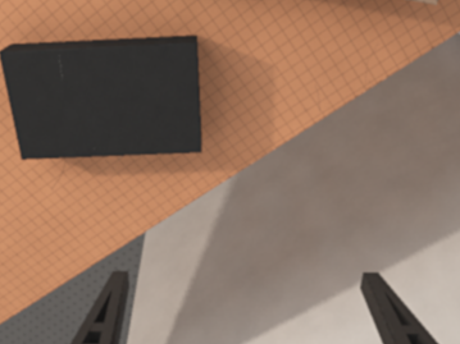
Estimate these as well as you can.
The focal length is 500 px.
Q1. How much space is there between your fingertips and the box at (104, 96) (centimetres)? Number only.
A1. 19.2

